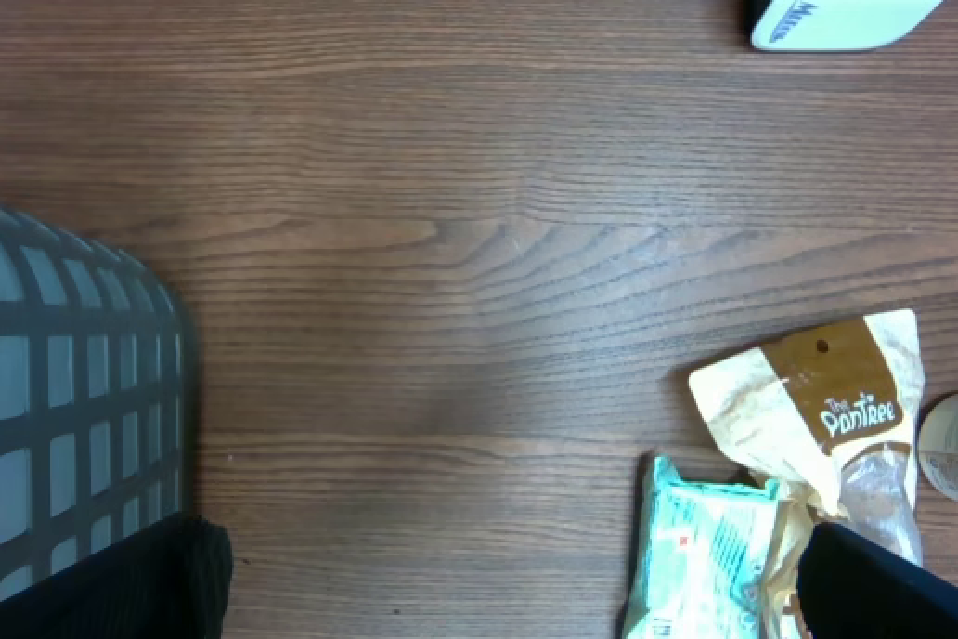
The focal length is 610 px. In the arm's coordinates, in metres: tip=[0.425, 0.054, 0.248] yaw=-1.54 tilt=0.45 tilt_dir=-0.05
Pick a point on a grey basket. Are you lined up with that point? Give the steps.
Grey basket: pixel (52, 335)
Going straight down, the gripper lands at: (488, 392)
Gap right in the image ≈ -0.146 m
Gap up in the image ≈ 0.033 m
Image right, in the arm's axes = (cos(yaw), sin(yaw)) = (cos(-1.54), sin(-1.54)) = (0.031, -1.000)
Image up, in the arm's axes = (-sin(yaw), cos(yaw)) = (1.000, 0.031)
Move = gap right × image right + gap up × image up = -0.146 × (0.031, -1.000) + 0.033 × (1.000, 0.031) = (0.028, 0.147) m
Target = tip + move = (0.425, 0.054) + (0.028, 0.147) = (0.453, 0.201) m
Length of the move = √(0.028² + 0.147²) = 0.150 m
Lined up (within 0.02 m)? 0.150 ≥ 0.02, so no
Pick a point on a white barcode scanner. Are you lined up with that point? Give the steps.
White barcode scanner: pixel (853, 28)
Going straight down, the gripper lands at: (488, 392)
Gap right in the image ≈ 0.192 m
Gap up in the image ≈ 0.199 m
Image right, in the arm's axes = (cos(yaw), sin(yaw)) = (cos(-1.54), sin(-1.54)) = (0.031, -1.000)
Image up, in the arm's axes = (-sin(yaw), cos(yaw)) = (1.000, 0.031)
Move = gap right × image right + gap up × image up = 0.192 × (0.031, -1.000) + 0.199 × (1.000, 0.031) = (0.205, -0.186) m
Target = tip + move = (0.425, 0.054) + (0.205, -0.186) = (0.630, -0.132) m
Length of the move = √(0.205² + (-0.186)²) = 0.277 m
Lined up (within 0.02 m)? 0.277 ≥ 0.02, so no
